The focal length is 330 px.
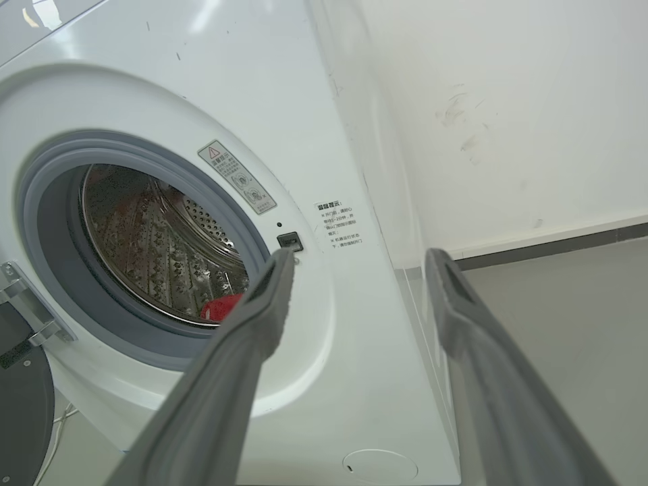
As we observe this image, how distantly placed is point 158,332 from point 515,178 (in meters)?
0.852

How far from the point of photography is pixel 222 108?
27.6cm

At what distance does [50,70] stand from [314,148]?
250mm

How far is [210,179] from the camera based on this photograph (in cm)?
33.8

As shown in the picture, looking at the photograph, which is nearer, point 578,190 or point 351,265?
point 351,265

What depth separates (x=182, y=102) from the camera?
0.296 metres

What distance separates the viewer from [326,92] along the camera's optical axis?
252 millimetres

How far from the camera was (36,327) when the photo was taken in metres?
0.501

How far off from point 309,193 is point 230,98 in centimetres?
9.8

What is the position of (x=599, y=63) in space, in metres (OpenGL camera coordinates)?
(0.599, 0.392, -0.647)

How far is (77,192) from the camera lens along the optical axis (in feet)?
1.553

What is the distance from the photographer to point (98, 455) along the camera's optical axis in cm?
95.1

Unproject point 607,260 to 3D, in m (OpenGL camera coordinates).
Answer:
(0.721, -0.046, -0.770)

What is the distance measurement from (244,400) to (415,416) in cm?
41.8

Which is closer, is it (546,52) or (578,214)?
(546,52)

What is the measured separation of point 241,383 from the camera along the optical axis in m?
0.073

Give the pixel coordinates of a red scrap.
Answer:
[221,308]

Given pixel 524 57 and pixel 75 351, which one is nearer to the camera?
pixel 75 351
